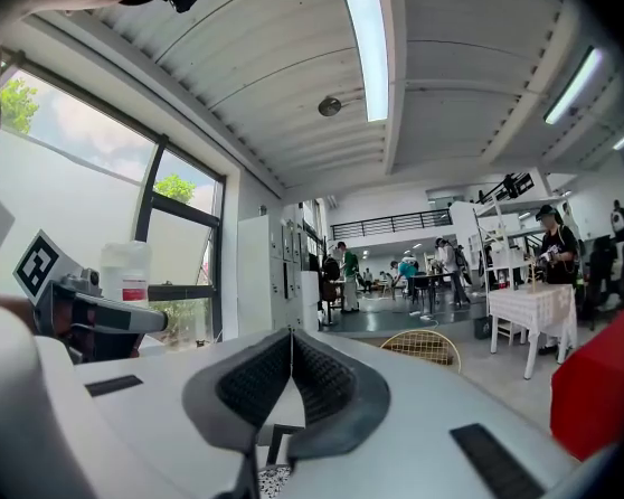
**What's the front-to-back distance from the point at (159, 242) to the point at (331, 269), relative to the camera?
A) 1.99 m B) 4.03 m**
A

**Distance of the point at (375, 216) from camera < 4.2 m?
A) Yes B) No**
B

**Identify the one closer to the camera: the point at (308, 280) or the point at (160, 253).
A) the point at (308, 280) B) the point at (160, 253)**
B

**Estimate how far from the lens the point at (300, 172) is.
A) 1.27 m B) 0.62 m C) 2.60 m**
C

**Camera-to-point at (159, 205) range?
A) 1.10 m B) 2.33 m**
A

